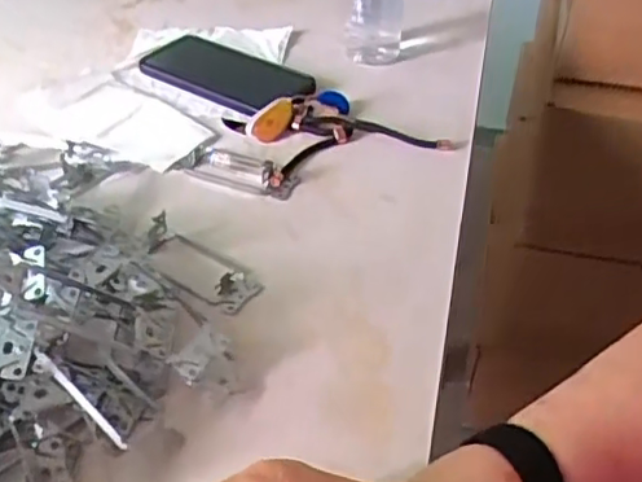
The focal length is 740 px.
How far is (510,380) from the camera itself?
121.3cm

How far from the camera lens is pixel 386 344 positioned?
460 millimetres

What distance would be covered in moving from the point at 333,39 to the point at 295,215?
274 millimetres

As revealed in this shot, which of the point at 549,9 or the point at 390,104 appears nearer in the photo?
the point at 390,104

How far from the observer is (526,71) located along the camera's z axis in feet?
3.60

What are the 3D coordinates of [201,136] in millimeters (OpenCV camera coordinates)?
(-101, -88, 623)

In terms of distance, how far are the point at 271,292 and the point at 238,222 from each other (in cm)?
7.8

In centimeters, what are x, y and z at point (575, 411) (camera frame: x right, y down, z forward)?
(12.3, 8.2, 35.7)

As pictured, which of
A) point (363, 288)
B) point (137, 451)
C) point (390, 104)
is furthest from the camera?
point (390, 104)

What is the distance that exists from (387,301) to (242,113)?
23.9 cm

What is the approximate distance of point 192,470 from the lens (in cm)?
39.1

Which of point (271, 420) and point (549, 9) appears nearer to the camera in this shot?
point (271, 420)

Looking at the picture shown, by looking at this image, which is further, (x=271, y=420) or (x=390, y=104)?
(x=390, y=104)

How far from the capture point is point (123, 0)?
2.676 ft

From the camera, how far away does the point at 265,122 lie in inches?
23.95

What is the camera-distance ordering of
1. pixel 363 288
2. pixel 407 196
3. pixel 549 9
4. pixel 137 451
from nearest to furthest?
pixel 137 451 < pixel 363 288 < pixel 407 196 < pixel 549 9

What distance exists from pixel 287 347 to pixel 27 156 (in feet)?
0.97

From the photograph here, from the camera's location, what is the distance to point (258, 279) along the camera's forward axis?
495 mm

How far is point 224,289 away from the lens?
0.48m

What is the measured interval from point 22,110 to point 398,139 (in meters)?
0.34

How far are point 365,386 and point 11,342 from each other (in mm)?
198

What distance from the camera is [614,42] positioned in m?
0.79

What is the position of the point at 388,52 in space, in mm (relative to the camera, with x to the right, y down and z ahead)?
(65, -182, 711)
